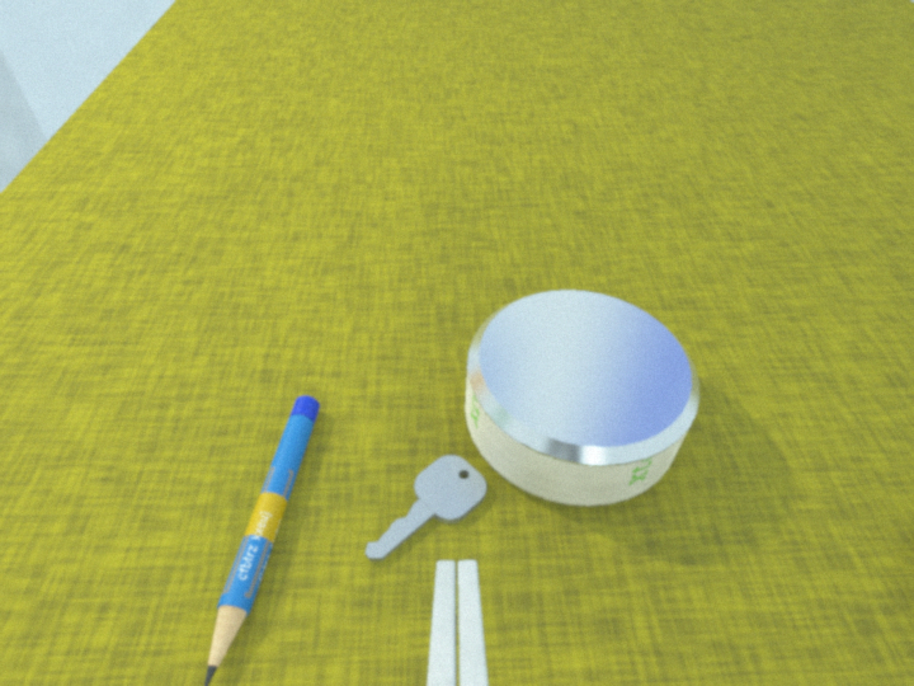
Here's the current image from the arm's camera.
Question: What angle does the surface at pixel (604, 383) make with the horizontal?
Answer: 0°.

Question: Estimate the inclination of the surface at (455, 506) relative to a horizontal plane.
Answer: 0°.

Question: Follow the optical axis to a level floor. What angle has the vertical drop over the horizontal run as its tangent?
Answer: 46°.

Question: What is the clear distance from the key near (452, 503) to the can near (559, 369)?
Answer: 0.5 cm.

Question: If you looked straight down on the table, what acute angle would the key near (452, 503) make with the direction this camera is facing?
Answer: 45°.

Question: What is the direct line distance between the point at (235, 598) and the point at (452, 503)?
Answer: 7.5 cm.

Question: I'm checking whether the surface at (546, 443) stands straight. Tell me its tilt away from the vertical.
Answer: 46°.

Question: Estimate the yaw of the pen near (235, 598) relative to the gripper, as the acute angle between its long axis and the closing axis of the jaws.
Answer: 83°.

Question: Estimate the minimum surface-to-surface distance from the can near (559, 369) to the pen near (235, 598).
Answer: 5.8 cm.

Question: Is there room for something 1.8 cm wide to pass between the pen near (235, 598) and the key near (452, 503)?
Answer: Yep.

